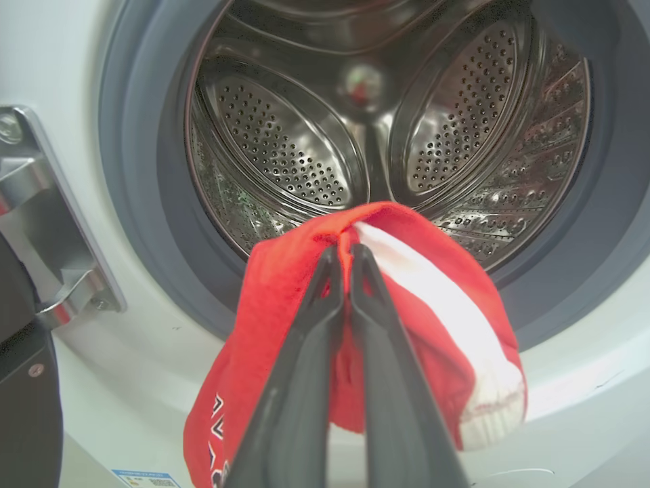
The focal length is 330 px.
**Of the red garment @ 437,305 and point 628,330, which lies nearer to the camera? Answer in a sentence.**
The red garment @ 437,305 is closer to the camera.

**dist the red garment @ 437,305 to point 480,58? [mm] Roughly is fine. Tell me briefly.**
approx 550 mm

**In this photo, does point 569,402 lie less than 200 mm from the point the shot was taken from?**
no

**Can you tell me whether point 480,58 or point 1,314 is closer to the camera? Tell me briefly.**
Point 1,314.

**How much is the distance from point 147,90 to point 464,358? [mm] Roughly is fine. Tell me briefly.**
roughly 173 mm

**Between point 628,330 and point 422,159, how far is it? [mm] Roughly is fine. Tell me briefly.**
Around 442 mm, point to point.

